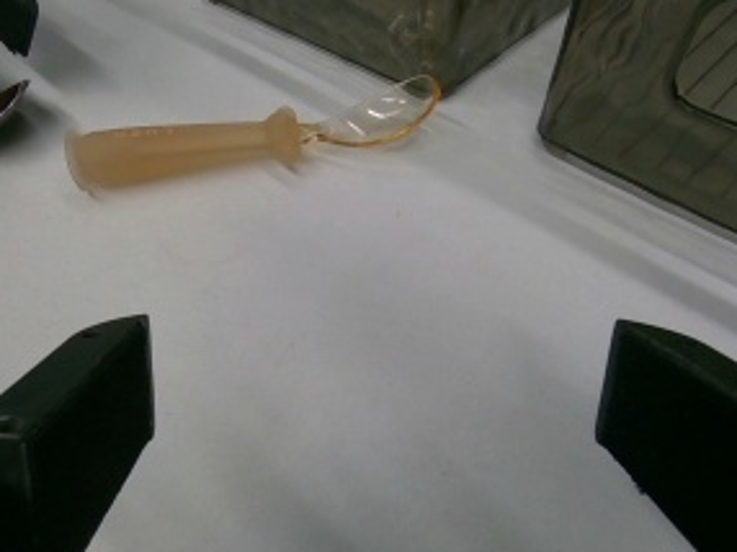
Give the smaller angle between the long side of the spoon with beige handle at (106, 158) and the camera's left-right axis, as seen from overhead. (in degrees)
22 degrees.
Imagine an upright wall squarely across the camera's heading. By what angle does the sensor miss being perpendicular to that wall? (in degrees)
39 degrees.
